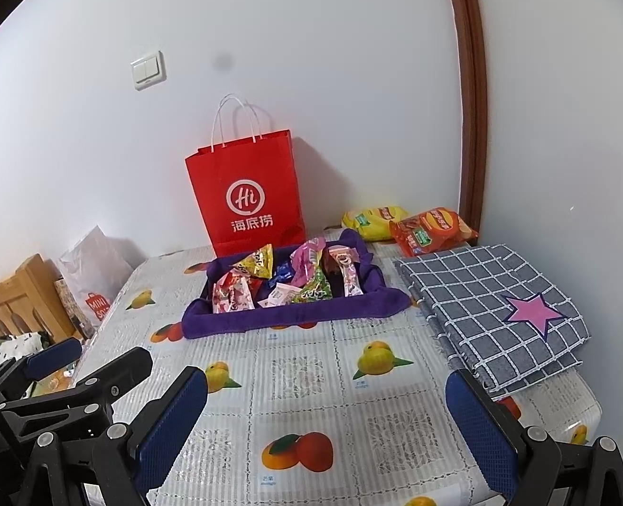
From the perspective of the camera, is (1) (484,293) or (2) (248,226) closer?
(1) (484,293)

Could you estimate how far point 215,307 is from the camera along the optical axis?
0.51 metres

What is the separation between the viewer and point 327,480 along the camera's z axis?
24.0 cm

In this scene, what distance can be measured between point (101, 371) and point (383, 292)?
41.1 cm

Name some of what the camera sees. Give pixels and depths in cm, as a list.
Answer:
- orange-red chip bag (431,230): 60.1 cm
- table (302,382): 36.3 cm
- yellow chip bag (371,216): 69.1 cm
- purple cloth tray (293,318): 46.4 cm
- red paper bag (248,201): 62.5 cm
- pink star (536,313): 35.7 cm

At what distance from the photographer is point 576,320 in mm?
317

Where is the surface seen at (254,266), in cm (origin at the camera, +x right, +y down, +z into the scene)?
(-11.4, 2.6, 57.8)

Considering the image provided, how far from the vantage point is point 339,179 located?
0.74 m

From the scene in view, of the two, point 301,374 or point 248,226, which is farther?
point 248,226

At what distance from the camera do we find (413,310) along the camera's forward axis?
0.46 metres

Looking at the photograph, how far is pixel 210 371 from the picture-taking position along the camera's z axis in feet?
1.31

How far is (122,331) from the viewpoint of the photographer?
0.51 m

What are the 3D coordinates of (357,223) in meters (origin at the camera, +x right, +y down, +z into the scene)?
(0.105, -0.069, 0.667)

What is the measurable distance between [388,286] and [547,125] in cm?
47.3

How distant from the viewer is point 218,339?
1.518 feet

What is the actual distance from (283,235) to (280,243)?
2.1 centimetres

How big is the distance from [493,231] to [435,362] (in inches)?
20.17

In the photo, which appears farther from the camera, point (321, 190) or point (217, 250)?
point (321, 190)
